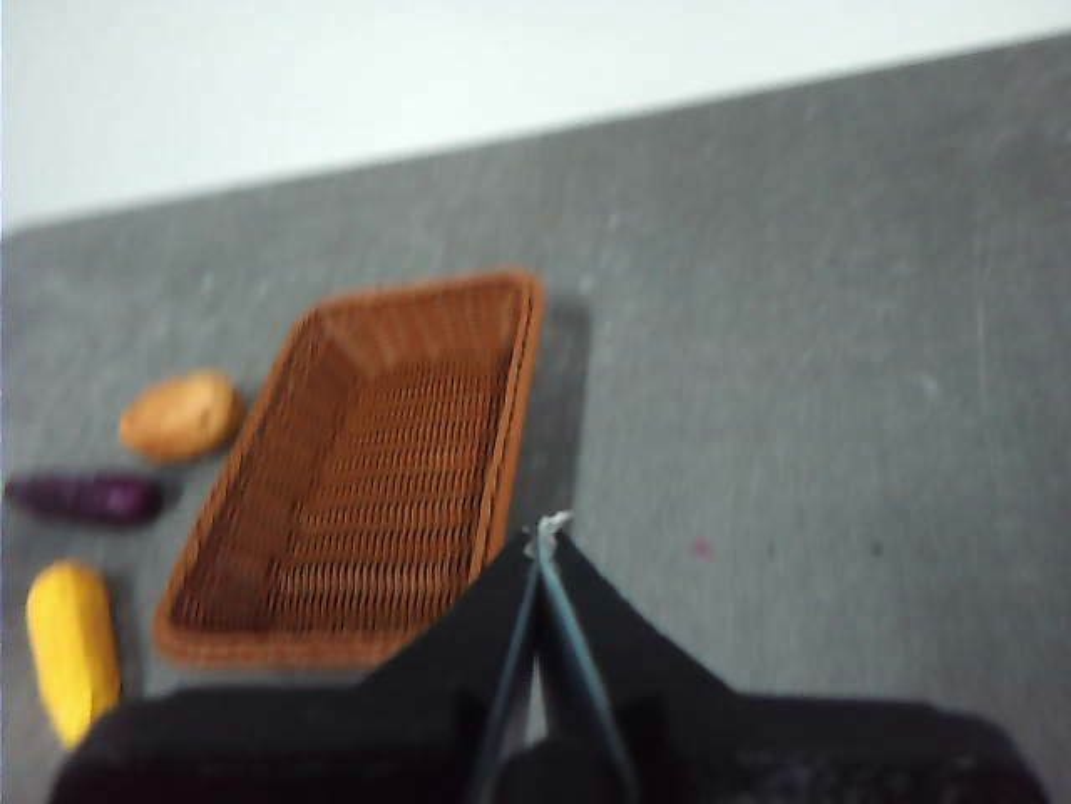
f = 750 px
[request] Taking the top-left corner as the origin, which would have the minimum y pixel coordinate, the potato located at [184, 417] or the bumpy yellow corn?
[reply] the potato
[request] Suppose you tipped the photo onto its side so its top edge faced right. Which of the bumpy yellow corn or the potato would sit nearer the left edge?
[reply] the bumpy yellow corn
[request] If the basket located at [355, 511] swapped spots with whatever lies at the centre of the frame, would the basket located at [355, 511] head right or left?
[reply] right
